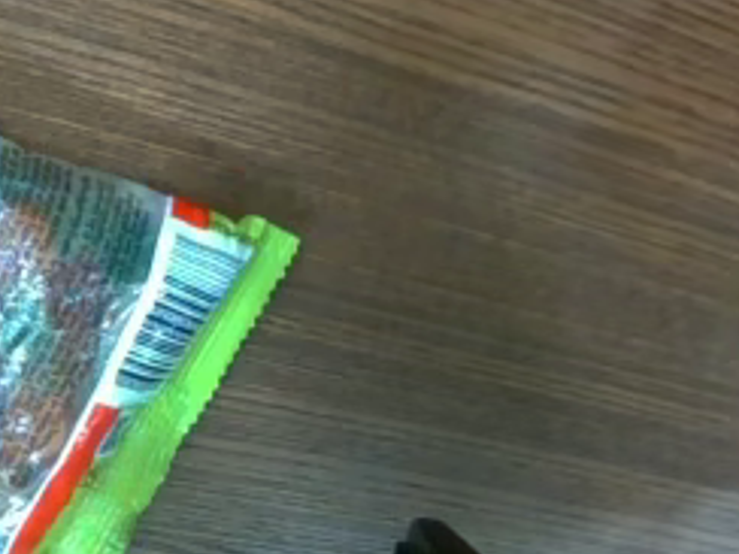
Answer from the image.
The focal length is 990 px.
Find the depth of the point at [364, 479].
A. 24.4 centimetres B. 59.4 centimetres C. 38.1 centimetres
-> A
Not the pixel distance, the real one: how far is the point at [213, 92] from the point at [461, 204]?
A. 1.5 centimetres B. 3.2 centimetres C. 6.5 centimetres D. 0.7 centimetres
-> C
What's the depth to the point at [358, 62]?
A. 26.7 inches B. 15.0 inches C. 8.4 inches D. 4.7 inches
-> C
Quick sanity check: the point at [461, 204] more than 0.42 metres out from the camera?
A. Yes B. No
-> B
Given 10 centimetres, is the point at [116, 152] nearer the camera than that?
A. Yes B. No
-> B
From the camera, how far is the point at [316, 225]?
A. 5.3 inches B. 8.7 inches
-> B
